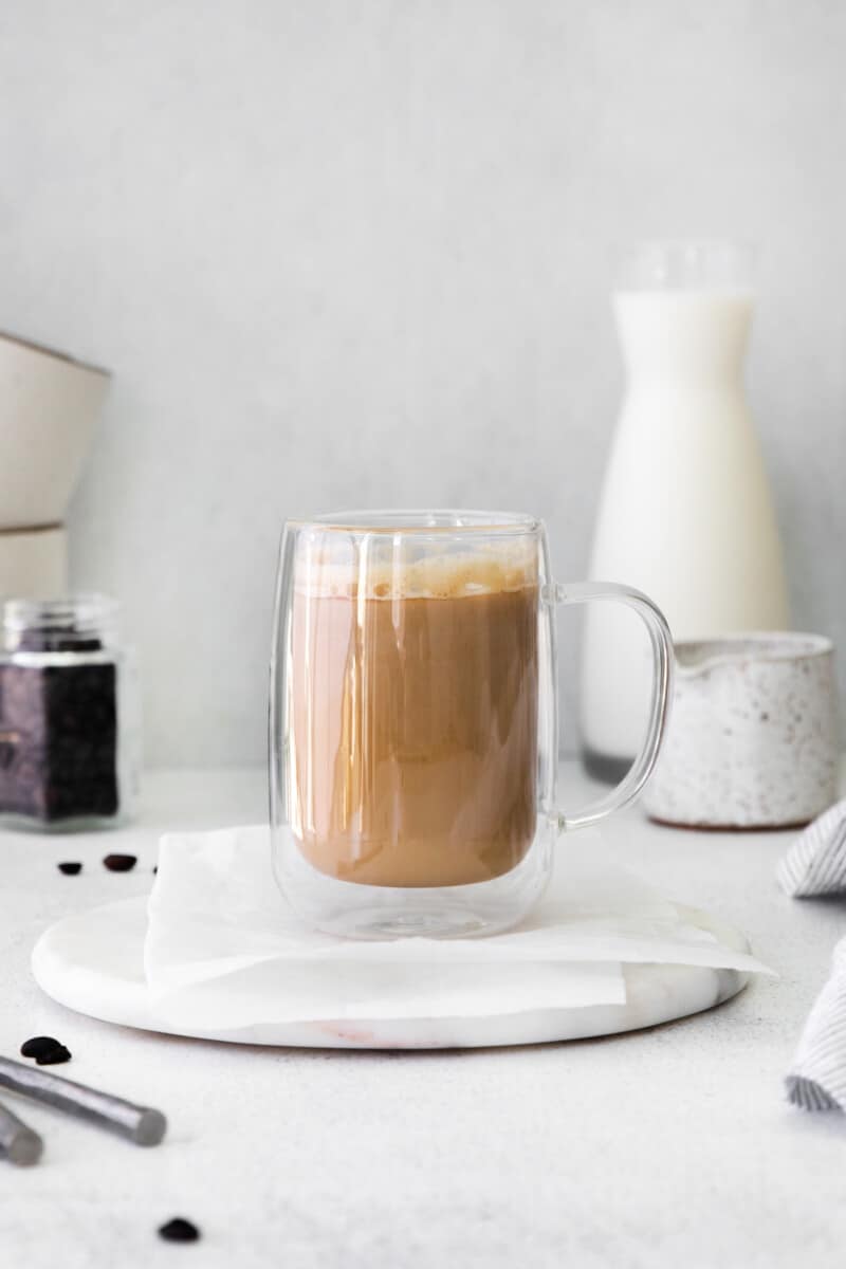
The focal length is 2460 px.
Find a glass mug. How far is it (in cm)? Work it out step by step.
Pixel: (426, 721)
Endpoints: (407, 934), (441, 512)
Apparent size = √((441 − 407)² + (934 − 512)²) = 423 px
True size ≈ 12.3 cm
Distance = focal length × true size / apparent size = 2460 × 12.3 / 423 = 71.5 cm
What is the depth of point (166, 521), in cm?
108.0
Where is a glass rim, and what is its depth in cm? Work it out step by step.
Pixel: (421, 522)
Endpoints: (287, 522), (538, 522)
Apparent size = 538 − 287 = 251 px
True size ≈ 7.7 cm
Distance = focal length × true size / apparent size = 2460 × 7.7 / 251 = 75.5 cm
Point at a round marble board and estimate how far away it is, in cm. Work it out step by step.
Pixel: (123, 997)
Endpoints: (37, 977), (727, 997)
Apparent size = √((727 − 37)² + (997 − 977)²) = 690 px
True size ≈ 19.2 cm
Distance = focal length × true size / apparent size = 2460 × 19.2 / 690 = 68.5 cm
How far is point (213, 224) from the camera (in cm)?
106.3
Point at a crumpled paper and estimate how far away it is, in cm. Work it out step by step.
Pixel: (399, 978)
Endpoints: (150, 943), (764, 969)
Apparent size = √((764 − 150)² + (969 − 943)²) = 615 px
True size ≈ 17.2 cm
Distance = focal length × true size / apparent size = 2460 × 17.2 / 615 = 68.8 cm
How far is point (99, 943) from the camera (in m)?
0.719
